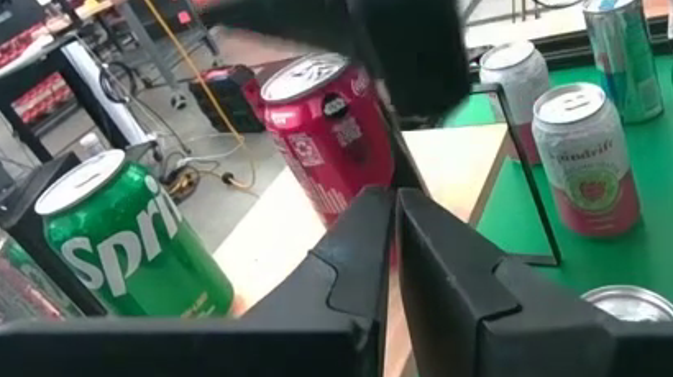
Which way should the gripper drift, right or left, to steer clear of the white can at pixel [576, 127]?
left
If rows were numbered upward starting from the bottom edge, which of the green Sprite can at pixel [120, 235] or the white can at pixel [576, 127] would be in a higher-numbered row?
the white can
If the photo were mistakenly rotated 180 degrees and then flipped left-to-right, which side of centre would the white can at pixel [576, 127] be on, right or left?
right
Suppose the green Sprite can at pixel [120, 235] and the blue-and-silver Red Bull can at pixel [613, 10] were aligned directly in front of the lens, one behind the other. Which would hide the other, the green Sprite can at pixel [120, 235] or the blue-and-silver Red Bull can at pixel [613, 10]?
the green Sprite can
If this image were shown on a transparent display and viewed from its front, is the green Sprite can at pixel [120, 235] to the left or right of the blue-and-silver Red Bull can at pixel [613, 10]?
left
A person faces the camera. To push the green Sprite can at pixel [120, 235] toward the blue-and-silver Red Bull can at pixel [613, 10], which way should they slide it, their left or right?
left
